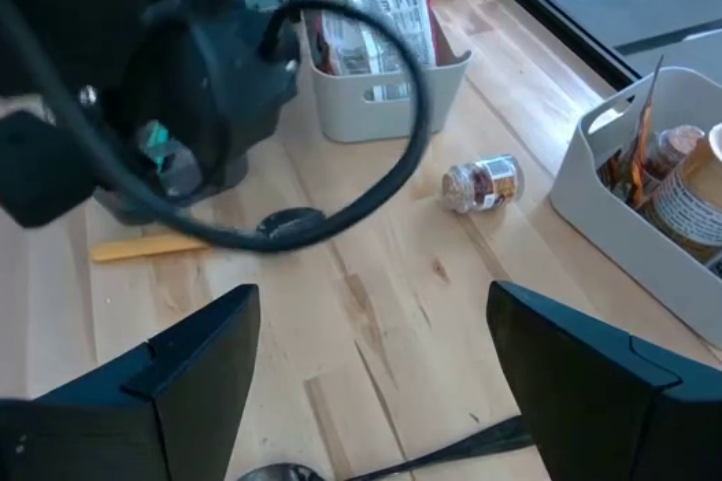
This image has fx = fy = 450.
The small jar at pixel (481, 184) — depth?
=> Maybe 35.3 cm.
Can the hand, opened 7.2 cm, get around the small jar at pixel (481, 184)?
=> yep
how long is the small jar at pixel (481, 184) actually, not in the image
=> Approximately 6.2 cm.
